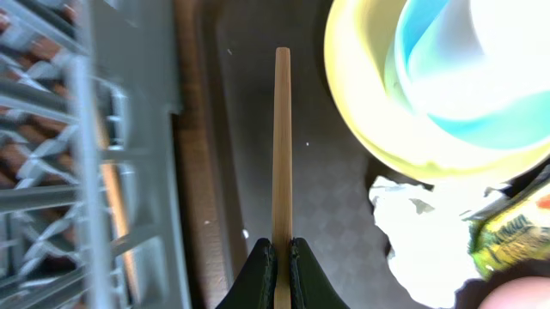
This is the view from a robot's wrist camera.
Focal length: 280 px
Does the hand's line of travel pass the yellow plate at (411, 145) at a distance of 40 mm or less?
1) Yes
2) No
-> 2) No
